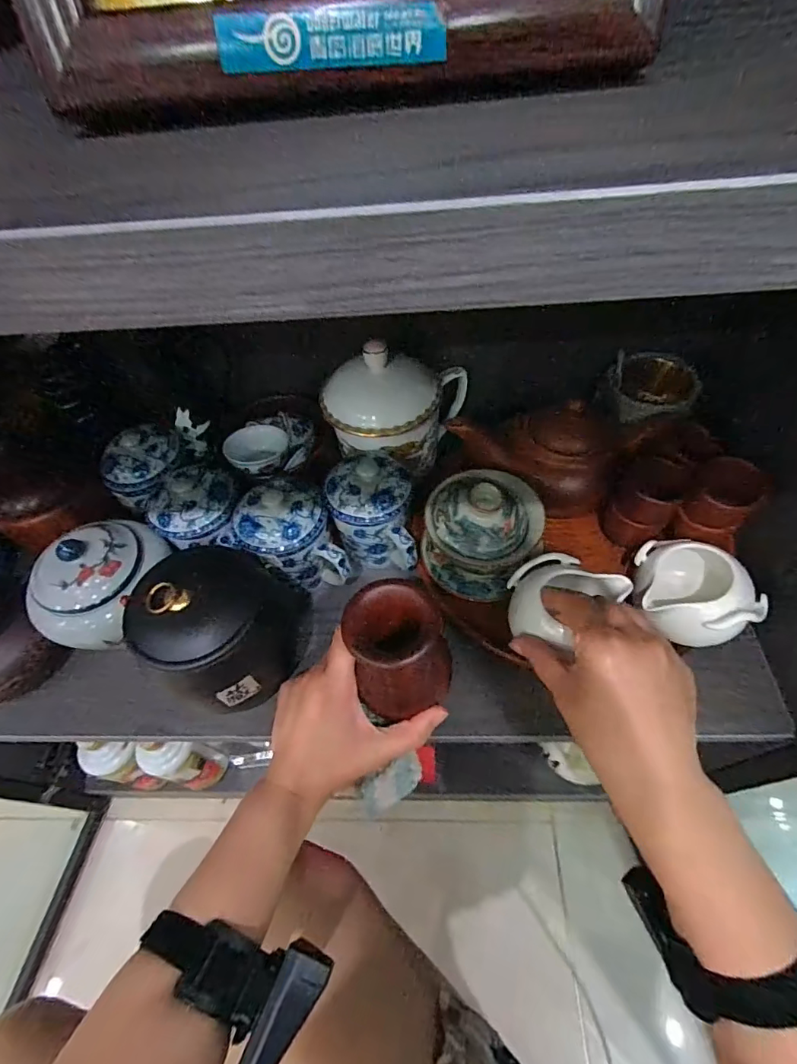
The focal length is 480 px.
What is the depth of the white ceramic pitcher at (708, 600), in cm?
40.1
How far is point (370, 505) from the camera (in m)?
0.415
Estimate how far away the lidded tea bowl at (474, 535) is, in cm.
42.5
